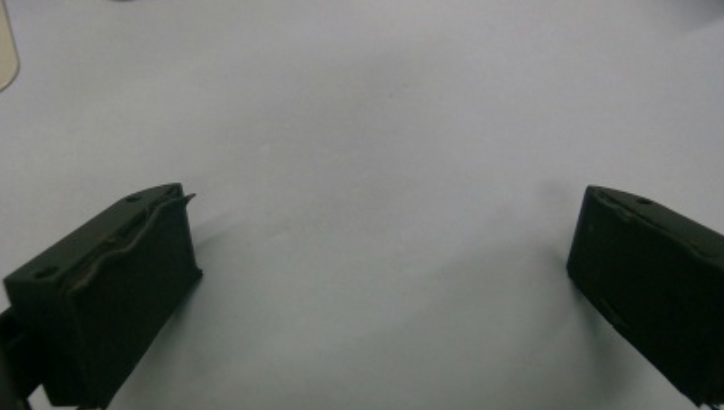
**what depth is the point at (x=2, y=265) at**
9.4 cm

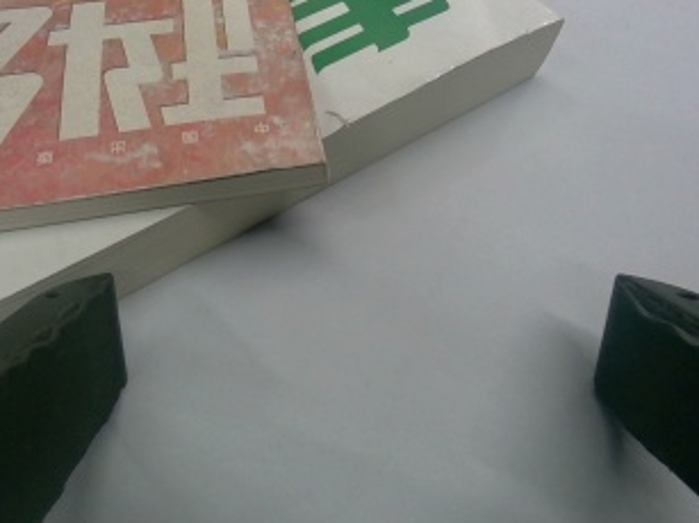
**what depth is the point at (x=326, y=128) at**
10.0 cm

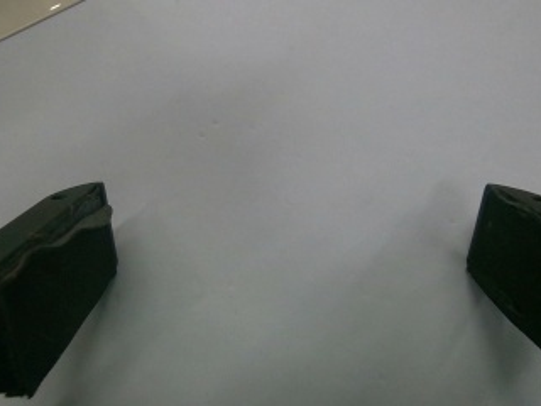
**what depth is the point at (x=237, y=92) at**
11.9 cm

